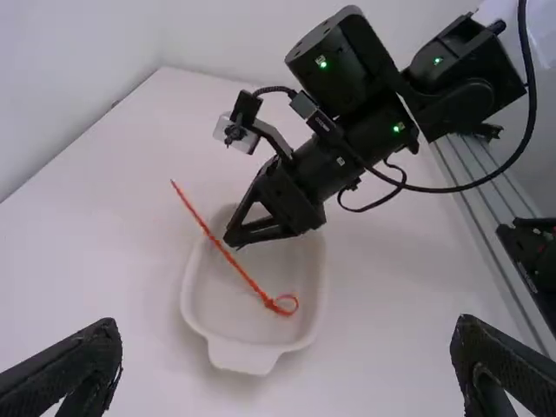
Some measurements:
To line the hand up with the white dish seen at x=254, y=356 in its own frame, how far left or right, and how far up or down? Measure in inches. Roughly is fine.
left 1 in, down 7 in

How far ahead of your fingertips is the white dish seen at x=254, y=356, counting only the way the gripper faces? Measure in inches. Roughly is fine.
5 in

